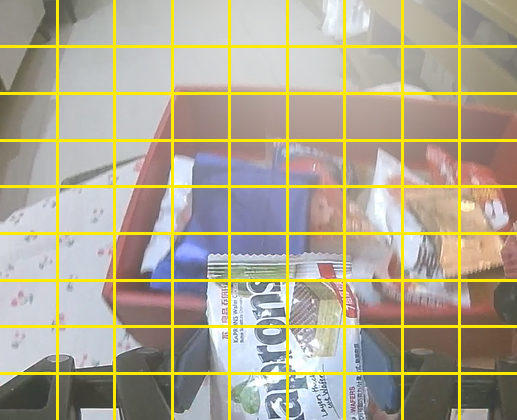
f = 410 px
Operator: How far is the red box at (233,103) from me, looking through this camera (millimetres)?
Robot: 310 mm
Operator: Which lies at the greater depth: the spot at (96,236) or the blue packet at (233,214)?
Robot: The spot at (96,236)
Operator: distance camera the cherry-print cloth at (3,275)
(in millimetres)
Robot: 268 mm
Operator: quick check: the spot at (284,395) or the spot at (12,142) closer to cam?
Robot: The spot at (284,395)
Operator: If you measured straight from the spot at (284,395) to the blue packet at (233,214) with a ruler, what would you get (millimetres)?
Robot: 108 mm
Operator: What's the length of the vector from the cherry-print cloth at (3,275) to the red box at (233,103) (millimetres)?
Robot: 223 mm
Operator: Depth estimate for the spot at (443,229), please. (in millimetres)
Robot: 228 mm
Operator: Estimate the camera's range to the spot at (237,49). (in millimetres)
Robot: 1077 mm
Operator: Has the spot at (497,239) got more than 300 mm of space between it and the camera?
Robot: No
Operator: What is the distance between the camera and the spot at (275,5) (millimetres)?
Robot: 1306 mm
